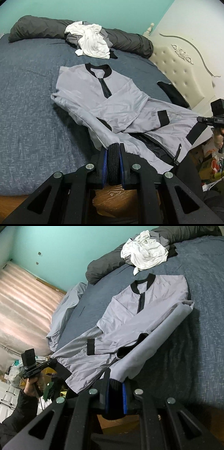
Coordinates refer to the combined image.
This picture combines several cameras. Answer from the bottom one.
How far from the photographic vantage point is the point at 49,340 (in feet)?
4.05

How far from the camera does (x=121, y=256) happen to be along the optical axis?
2.552 feet

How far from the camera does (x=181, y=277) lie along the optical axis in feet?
1.08

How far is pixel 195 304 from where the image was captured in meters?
0.27

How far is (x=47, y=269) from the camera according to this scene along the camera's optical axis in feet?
4.36

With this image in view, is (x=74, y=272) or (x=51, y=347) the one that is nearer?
(x=51, y=347)

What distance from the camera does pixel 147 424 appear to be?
0.04 metres

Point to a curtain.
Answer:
(12,303)

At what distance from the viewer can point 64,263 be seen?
1256mm

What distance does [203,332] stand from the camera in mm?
211

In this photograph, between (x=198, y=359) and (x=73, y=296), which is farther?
(x=73, y=296)

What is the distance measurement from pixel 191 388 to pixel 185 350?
0.11 m

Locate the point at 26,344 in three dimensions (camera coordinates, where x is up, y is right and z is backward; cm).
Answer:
(-7.5, -131.2, -122.3)

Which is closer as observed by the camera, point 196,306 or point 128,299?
point 196,306

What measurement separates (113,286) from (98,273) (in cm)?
49.9

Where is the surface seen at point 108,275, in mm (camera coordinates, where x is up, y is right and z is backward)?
(738, -43, -1086)

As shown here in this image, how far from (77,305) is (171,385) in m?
1.40

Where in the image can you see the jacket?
(132, 322)

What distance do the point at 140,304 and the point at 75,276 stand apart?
154.4 centimetres
